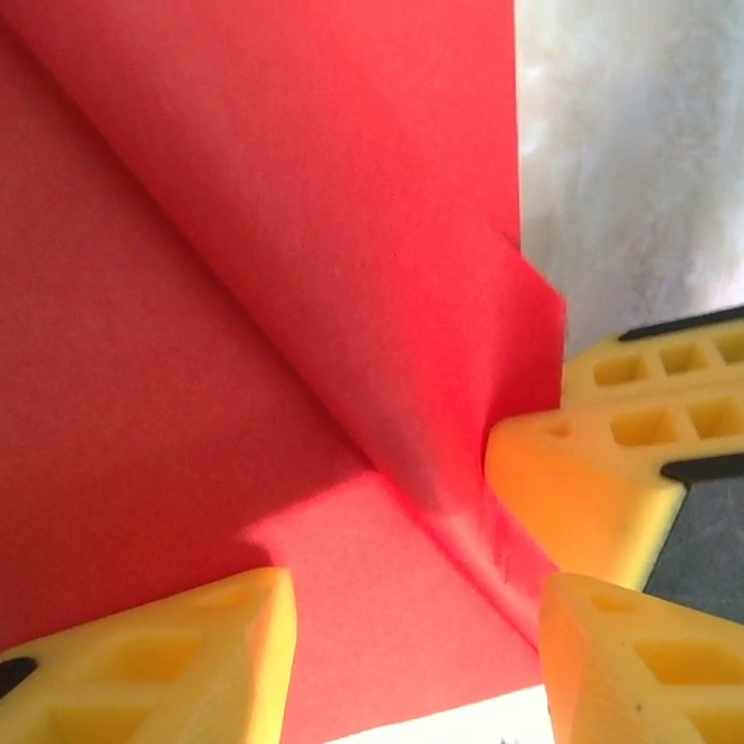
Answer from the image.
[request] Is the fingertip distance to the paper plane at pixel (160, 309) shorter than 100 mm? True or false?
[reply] true
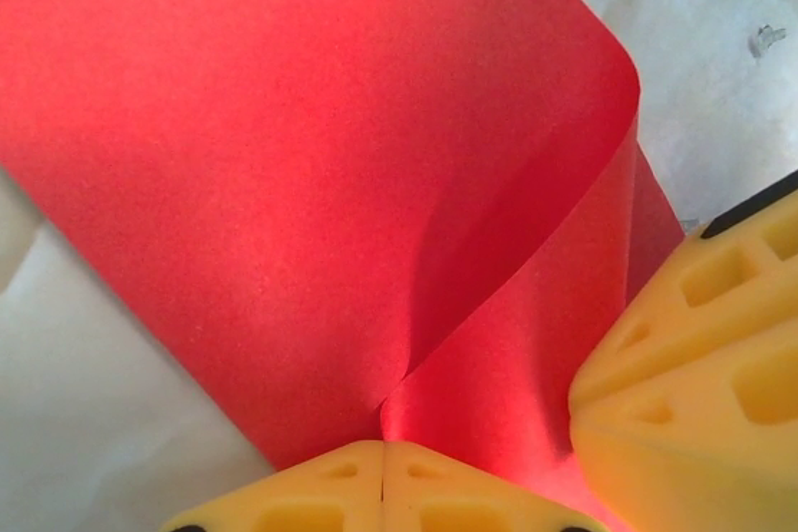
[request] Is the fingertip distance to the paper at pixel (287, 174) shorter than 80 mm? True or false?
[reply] true
